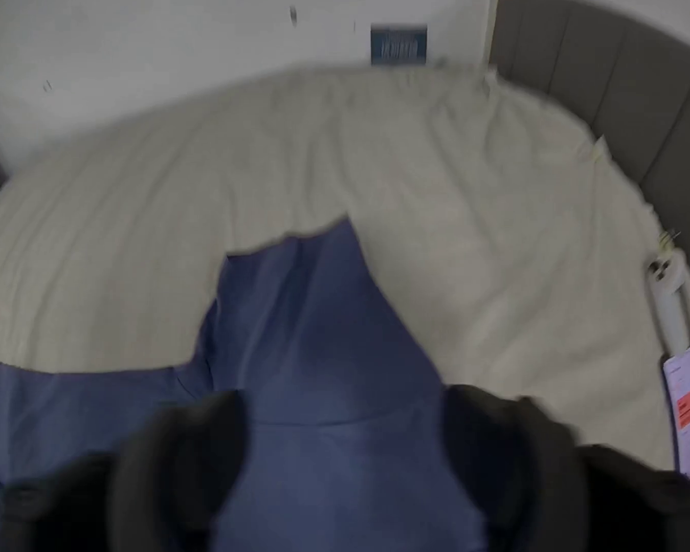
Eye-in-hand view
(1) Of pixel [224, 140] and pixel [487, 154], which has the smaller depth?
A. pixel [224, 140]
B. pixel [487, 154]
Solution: B
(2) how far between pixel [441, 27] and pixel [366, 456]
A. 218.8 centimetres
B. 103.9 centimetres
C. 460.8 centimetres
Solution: B
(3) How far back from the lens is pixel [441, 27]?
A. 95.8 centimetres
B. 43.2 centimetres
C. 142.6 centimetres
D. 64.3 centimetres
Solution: D
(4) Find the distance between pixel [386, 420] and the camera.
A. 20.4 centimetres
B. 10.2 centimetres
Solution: A
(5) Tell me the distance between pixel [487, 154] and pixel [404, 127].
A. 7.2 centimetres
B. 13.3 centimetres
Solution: B
